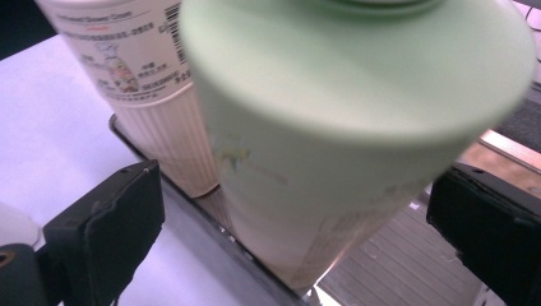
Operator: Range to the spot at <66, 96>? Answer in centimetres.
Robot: 29.7 centimetres
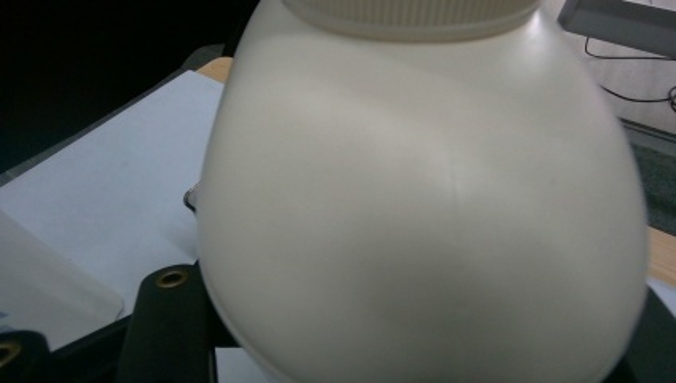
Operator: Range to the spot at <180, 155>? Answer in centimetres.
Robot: 42.1 centimetres
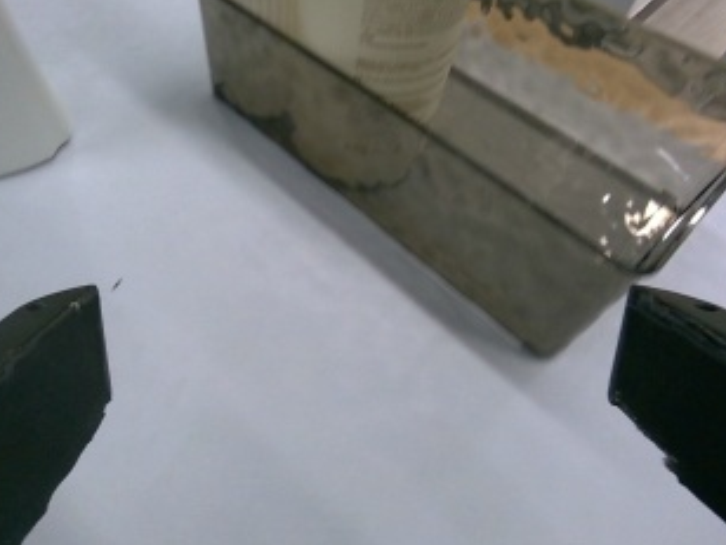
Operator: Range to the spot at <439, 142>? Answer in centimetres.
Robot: 20.8 centimetres
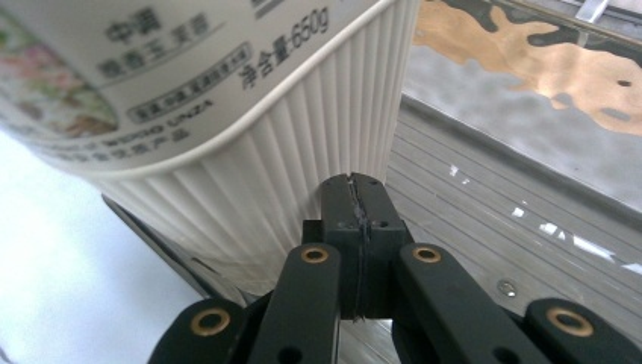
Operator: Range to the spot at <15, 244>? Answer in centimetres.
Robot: 17.5 centimetres
